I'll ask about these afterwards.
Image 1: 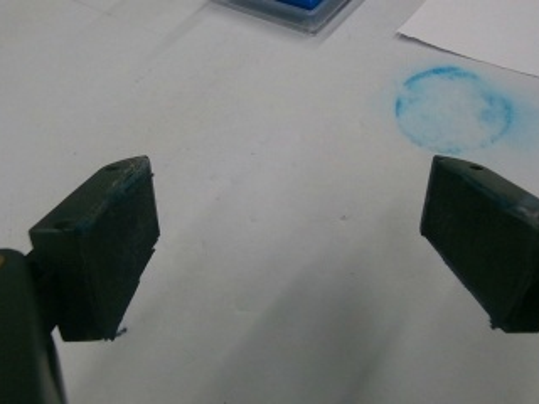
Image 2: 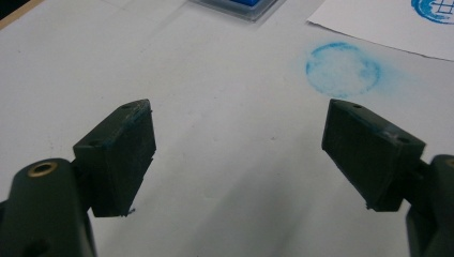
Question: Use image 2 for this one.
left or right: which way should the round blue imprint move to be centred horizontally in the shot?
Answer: Left

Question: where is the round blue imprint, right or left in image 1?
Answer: Right

